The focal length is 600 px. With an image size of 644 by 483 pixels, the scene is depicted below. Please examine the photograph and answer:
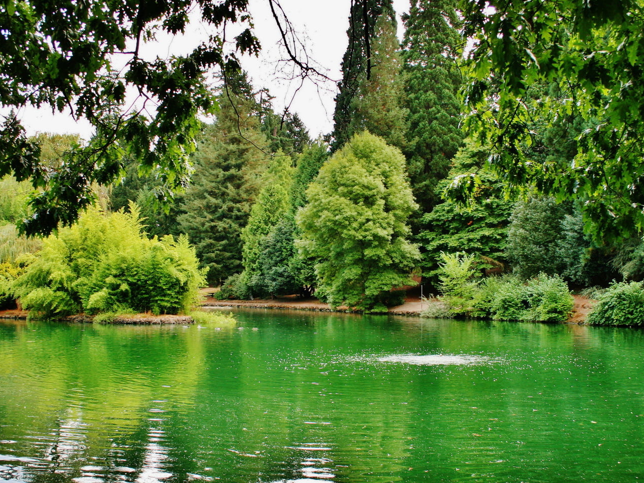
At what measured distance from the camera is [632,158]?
495 cm

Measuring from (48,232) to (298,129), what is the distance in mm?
61610

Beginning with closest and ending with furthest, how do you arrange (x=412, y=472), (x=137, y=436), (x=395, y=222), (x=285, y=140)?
(x=412, y=472) → (x=137, y=436) → (x=395, y=222) → (x=285, y=140)

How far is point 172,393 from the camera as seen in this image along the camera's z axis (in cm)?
968

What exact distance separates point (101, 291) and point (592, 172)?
2421 cm

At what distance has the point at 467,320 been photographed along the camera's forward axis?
28.2 m

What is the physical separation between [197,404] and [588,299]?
77.0ft

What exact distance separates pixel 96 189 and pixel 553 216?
23864mm

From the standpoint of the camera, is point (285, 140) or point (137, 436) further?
point (285, 140)

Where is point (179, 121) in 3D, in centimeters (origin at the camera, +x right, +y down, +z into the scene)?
(-111, -94, 475)

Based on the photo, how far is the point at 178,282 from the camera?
26958mm

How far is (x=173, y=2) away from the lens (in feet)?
15.9

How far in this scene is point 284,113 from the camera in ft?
15.7

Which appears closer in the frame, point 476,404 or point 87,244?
point 476,404

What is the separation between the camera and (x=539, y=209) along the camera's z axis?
29.6 m

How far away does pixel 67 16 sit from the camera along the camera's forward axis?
14.9 ft

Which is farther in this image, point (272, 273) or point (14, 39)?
point (272, 273)

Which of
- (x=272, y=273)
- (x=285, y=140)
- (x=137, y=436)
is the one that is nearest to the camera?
(x=137, y=436)

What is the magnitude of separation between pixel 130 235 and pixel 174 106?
24.4 meters

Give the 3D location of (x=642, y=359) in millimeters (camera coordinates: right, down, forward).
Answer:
(7427, 2746, 13849)

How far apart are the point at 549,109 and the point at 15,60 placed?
4721 millimetres

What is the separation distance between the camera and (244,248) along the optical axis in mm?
43794

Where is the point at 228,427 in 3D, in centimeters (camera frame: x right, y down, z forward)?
(-116, 231, 731)
